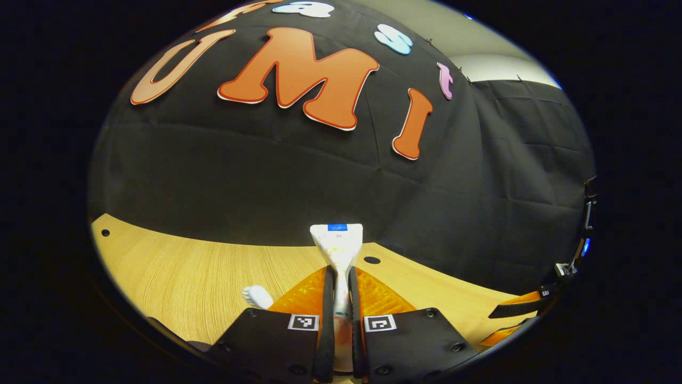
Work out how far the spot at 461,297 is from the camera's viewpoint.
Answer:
Looks like 277 mm.
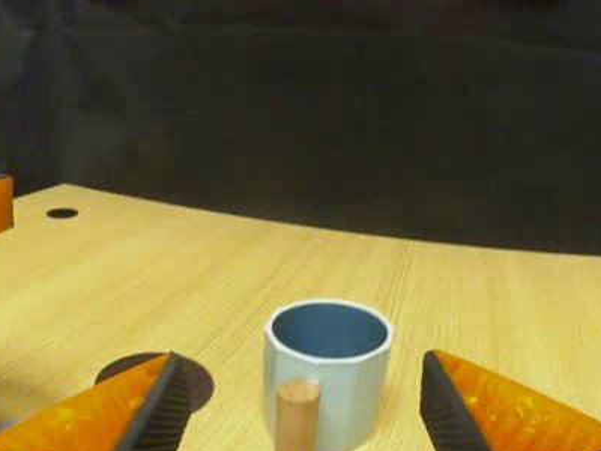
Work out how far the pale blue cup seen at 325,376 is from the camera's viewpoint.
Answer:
Looks like 256 mm.
